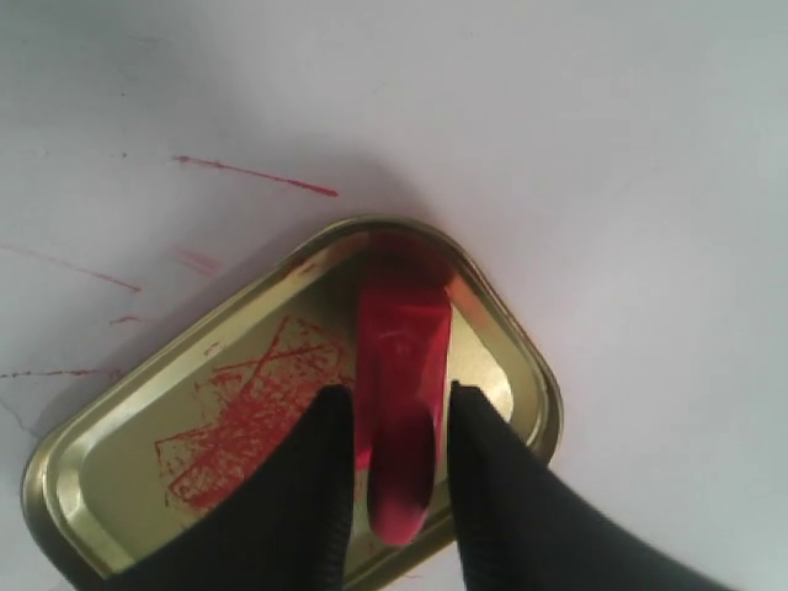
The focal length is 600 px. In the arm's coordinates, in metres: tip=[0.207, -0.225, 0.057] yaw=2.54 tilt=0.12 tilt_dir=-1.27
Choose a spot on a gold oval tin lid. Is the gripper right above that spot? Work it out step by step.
Gold oval tin lid: at (143, 462)
Going straight down, the gripper lands at: (400, 429)
Gap right in the picture ≈ -0.071 m
Gap up in the picture ≈ -0.032 m
Picture right, in the arm's axes = (cos(yaw), sin(yaw)) = (cos(2.54), sin(2.54)) = (-0.824, 0.566)
Picture up, in the arm's axes = (-sin(yaw), cos(yaw)) = (-0.566, -0.824)
Move = gap right × picture right + gap up × picture up = -0.071 × (-0.824, 0.566) + (-0.032) × (-0.566, -0.824) = (0.077, -0.014) m
Goal = tip + move = (0.207, -0.225) + (0.077, -0.014) = (0.284, -0.239) m
Length of the move = √(0.077² + (-0.014)²) = 0.078 m
Lined up (within 0.02 m)? 0.078 ≥ 0.02, so no
